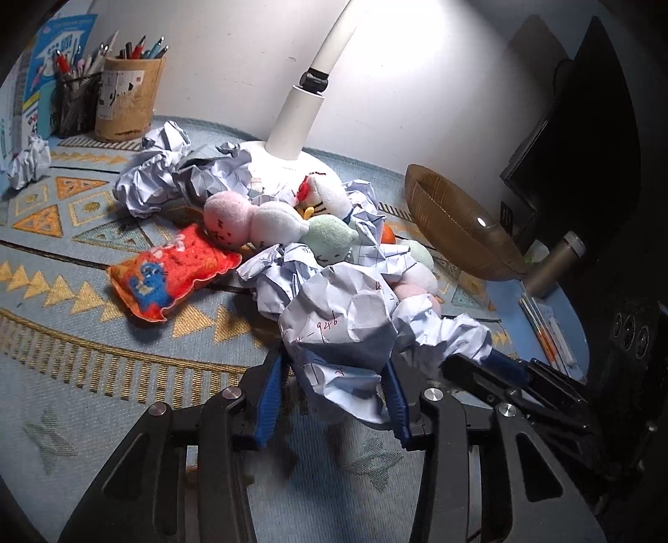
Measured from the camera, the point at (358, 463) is 128 mm away.
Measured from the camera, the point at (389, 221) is 367 mm away.
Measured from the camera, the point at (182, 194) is 166 mm away.
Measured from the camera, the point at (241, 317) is 164 mm away.
